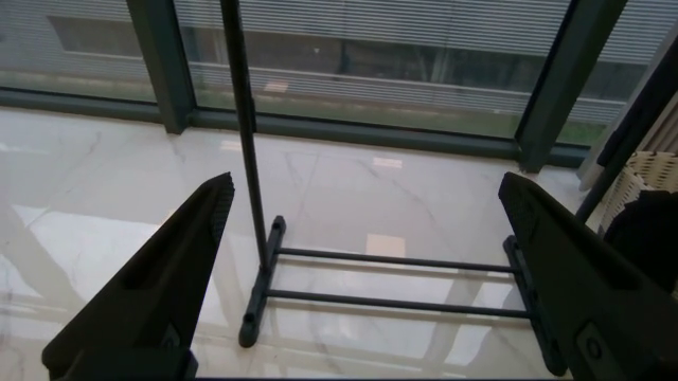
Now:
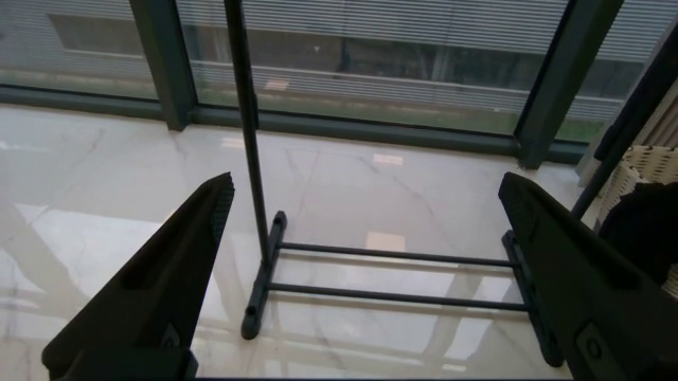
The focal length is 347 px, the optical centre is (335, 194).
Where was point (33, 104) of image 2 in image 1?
[30, 106]
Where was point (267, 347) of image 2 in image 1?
[266, 355]
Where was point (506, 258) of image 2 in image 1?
[508, 264]
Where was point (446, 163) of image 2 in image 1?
[446, 166]
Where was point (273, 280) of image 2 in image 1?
[272, 287]
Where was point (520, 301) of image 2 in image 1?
[522, 307]
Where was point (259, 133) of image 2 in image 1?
[257, 136]
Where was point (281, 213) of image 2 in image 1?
[280, 217]
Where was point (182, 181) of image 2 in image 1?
[180, 185]
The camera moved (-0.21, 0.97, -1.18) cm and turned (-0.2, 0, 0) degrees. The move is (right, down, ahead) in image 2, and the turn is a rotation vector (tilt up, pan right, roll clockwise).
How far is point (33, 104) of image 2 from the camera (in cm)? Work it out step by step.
Same point in image 1: (30, 106)
Lens distortion: small
Corrected for the turn = (30, 106) rotated by (0.2, 0, 0) degrees = (30, 105)
Parallax in x = 30 - 33 = -3 px, too small to triangulate
Estimated depth ≈ 152.2 cm
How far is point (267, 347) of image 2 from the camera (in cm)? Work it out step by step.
Same point in image 1: (266, 355)
Lens distortion: small
Corrected for the turn = (266, 355) rotated by (0.2, 0, 0) degrees = (266, 354)
Parallax in y = 354 - 347 = 7 px, too small to triangulate
Estimated depth ≈ 78.5 cm
